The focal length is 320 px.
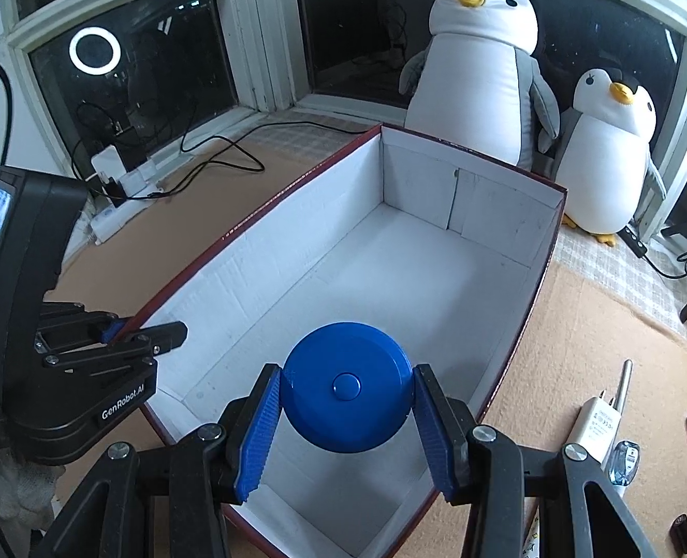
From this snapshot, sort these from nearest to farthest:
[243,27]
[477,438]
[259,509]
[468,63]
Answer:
[477,438], [259,509], [468,63], [243,27]

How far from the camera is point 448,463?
0.067 m

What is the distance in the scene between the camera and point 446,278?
0.290 metres

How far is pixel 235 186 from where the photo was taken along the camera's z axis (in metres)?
0.422

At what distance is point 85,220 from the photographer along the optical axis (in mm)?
379

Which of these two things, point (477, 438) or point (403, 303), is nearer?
point (477, 438)

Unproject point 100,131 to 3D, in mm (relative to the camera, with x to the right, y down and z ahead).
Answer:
(-372, -230, 345)

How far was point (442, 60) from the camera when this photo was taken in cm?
29.2

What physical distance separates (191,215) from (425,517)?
16.71 inches

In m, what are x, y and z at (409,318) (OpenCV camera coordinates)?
(0.056, 0.034, 0.268)

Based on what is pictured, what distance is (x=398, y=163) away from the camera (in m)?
0.306

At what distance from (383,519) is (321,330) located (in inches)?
6.12

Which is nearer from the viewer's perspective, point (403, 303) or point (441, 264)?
point (403, 303)

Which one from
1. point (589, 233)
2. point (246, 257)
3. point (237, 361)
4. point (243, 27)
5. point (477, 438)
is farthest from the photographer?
point (243, 27)

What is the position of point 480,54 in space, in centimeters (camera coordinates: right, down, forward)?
(14.6, -24.3, 25.7)

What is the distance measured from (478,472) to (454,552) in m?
0.164

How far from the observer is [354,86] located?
0.553 meters

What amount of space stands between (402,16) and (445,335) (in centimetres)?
93.5

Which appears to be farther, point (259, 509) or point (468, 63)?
point (468, 63)

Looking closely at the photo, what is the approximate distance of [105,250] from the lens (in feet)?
1.224

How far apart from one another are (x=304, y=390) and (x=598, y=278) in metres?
0.348

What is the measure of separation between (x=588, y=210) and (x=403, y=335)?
0.274 meters

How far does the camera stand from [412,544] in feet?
0.509
